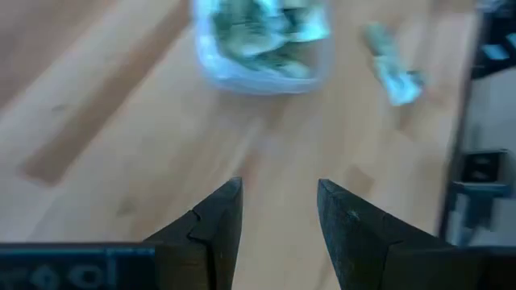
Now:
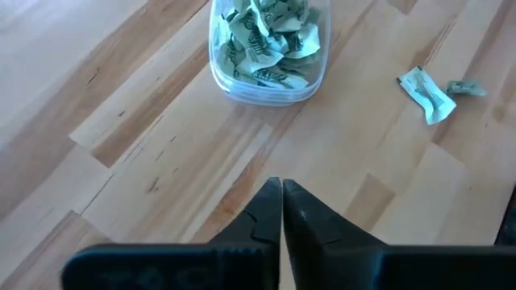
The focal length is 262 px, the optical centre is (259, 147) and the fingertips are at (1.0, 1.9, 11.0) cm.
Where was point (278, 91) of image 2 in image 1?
[276, 79]
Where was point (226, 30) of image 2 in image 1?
[217, 0]
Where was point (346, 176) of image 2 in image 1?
[335, 168]
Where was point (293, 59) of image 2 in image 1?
[290, 42]
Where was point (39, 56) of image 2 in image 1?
out of view
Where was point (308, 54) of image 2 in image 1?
[312, 38]
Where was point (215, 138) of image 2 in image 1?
[201, 133]
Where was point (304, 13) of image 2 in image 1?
out of view
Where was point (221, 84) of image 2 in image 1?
[210, 70]
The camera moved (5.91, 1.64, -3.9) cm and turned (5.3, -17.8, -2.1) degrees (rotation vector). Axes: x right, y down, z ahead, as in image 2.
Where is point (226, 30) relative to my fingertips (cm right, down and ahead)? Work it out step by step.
In image 1: (217, 0)
Lens distortion: small
Without the rotation = (217, 0) rotated by (-5.3, 17.8, 2.1) degrees = (304, 30)
Parallax in x = 304 - 226 = 78 px
Pixels from centre = 304 - 259 = 45 px
Depth = (focal length × move right - pixels from centre × move ahead) / parallax = (262 × 5.91 - 45 × (-3.9)) / 78 = (1548.42 - (-175.5)) / 78 = 1723.92 / 78 = 22.1 cm
Right of the camera = (x - centre x) × depth / focal length = (226 - 259) × 22.1 / 262 = -2.8 cm
Down from the camera = (y - centre y) × depth / focal length = (30 - 147) × 22.1 / 262 = -9.9 cm
From the fingertips = (right, down, depth) - fingertips = (-2.8, -9.9, 22.1) - (1.0, 1.9, 11.0) = (-3.8, -11.8, 11.1) cm
Between the fingers? no
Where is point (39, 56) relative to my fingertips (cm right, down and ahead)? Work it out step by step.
In image 1: out of view, so can't triangulate
Depth ≈ 22.6 cm
Right of the camera ≈ -19.2 cm
Down from the camera ≈ -7.9 cm
From the fingertips = (right, down, depth) - fingertips = (-19.2, -7.9, 22.6) - (1.0, 1.9, 11.0) = (-20.2, -9.8, 11.6) cm
Between the fingers? no
